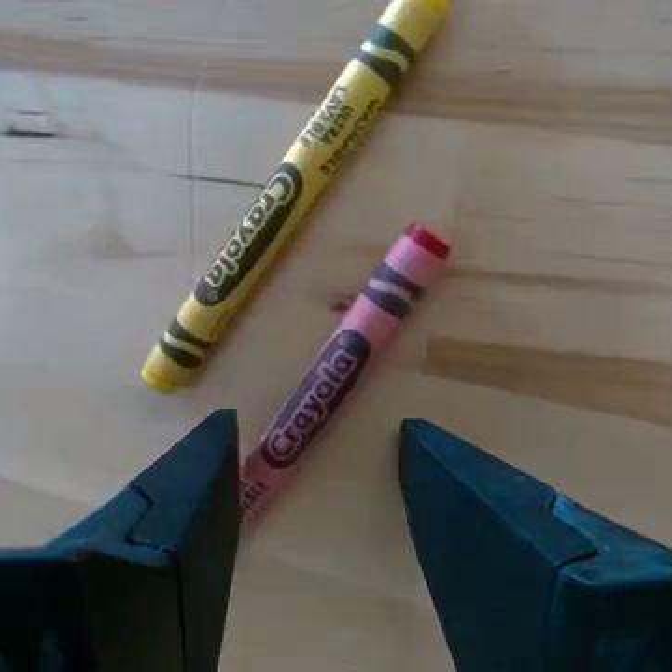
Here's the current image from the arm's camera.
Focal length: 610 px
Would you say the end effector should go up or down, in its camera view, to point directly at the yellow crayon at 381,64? up
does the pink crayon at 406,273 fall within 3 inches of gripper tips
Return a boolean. true
